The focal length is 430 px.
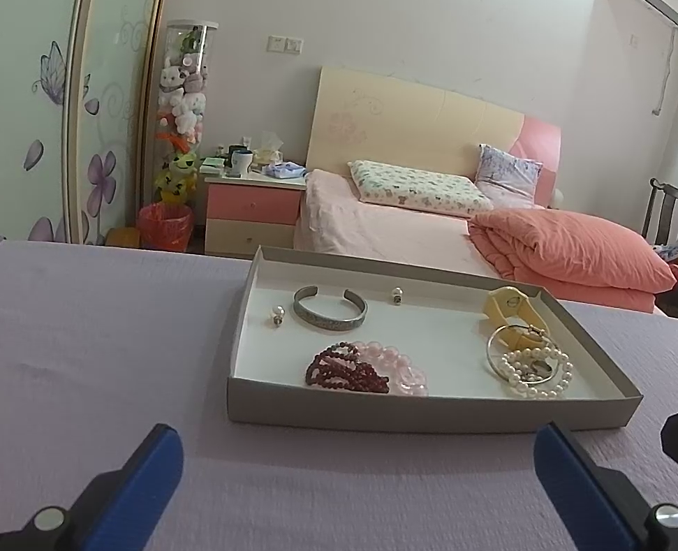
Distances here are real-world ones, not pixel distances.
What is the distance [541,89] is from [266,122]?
162.5 cm

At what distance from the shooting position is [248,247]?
6.697 ft

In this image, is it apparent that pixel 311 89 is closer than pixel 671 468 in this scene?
No

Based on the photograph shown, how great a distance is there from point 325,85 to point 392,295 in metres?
1.886

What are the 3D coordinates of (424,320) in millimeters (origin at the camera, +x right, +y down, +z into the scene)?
(83, 44, 409)

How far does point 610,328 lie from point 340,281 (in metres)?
0.365

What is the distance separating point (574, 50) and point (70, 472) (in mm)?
2945

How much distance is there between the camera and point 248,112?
6.864 ft

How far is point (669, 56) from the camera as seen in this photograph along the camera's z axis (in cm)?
214.4

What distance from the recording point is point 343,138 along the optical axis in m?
2.156

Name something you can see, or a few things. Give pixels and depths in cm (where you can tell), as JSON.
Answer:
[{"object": "pink bead bracelet", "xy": [397, 367]}, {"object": "flat gray tray", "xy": [431, 413], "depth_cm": 25.7}, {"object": "purple cloth", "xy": [12, 378], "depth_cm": 23.5}, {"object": "tiny pearl earring", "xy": [276, 314], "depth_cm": 35.7}, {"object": "silver cuff", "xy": [327, 309], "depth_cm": 39.5}]

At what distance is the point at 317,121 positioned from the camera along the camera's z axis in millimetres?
2101

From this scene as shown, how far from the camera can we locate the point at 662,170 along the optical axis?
2.525 metres

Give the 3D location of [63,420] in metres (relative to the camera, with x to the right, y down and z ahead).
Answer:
(-0.175, 0.087, 0.218)

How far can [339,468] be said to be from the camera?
23.3 cm

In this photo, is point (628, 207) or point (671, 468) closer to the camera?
point (671, 468)

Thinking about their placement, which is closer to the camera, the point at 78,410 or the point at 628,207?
the point at 78,410

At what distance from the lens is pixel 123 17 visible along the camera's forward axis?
137.2 cm
